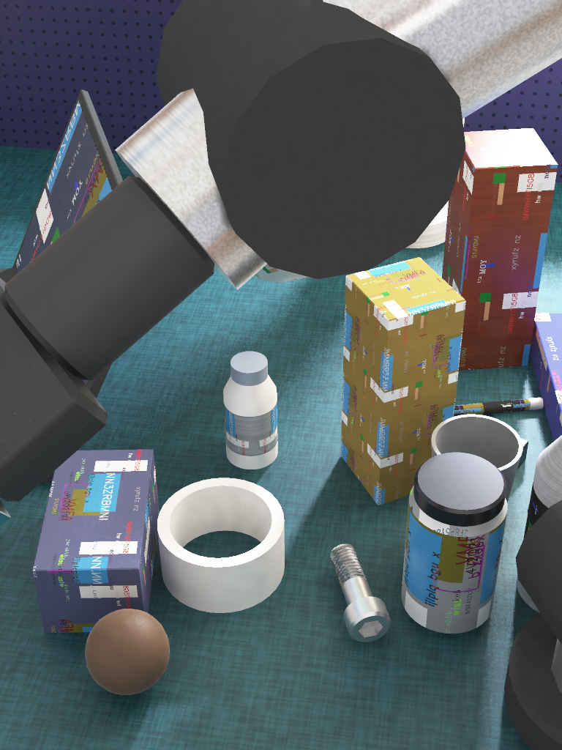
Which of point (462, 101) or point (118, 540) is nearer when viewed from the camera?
point (462, 101)

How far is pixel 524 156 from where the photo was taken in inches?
37.37

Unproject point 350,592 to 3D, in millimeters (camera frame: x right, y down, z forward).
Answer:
(50, 156, 810)

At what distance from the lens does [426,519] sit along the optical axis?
0.752 m

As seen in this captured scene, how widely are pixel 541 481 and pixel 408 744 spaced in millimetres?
195

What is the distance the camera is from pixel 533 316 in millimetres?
1029

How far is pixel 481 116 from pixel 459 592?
723 millimetres

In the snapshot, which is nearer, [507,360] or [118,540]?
[118,540]

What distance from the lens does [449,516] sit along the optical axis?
737 mm

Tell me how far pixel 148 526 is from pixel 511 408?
1.173ft

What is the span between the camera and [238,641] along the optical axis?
80.4cm

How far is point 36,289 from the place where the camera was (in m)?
0.450

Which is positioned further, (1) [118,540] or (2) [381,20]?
(1) [118,540]

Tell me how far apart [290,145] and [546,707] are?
448 mm

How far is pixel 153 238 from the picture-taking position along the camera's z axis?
0.448 meters

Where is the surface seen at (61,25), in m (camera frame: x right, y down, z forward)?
(-0.262, -0.416, 1.344)

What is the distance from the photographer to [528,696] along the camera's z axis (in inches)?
28.41
